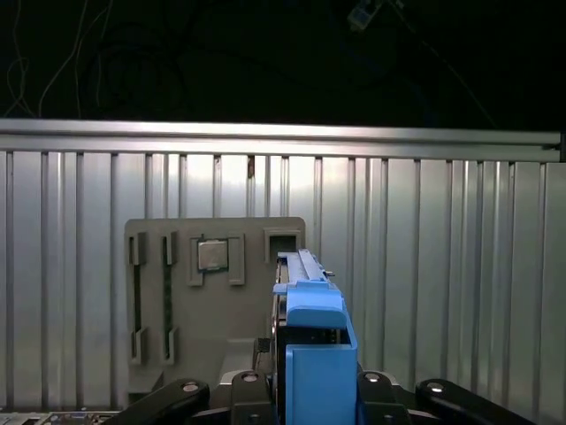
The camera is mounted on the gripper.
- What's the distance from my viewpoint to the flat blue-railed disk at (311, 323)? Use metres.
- 0.110 m
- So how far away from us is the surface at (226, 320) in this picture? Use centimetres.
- 40.4 cm
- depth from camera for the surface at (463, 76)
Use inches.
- 49.5 in
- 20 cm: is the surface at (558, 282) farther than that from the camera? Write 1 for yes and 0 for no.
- 1
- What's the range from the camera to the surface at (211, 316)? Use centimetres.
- 40.3 cm
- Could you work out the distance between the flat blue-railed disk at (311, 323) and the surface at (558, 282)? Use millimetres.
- 465 mm
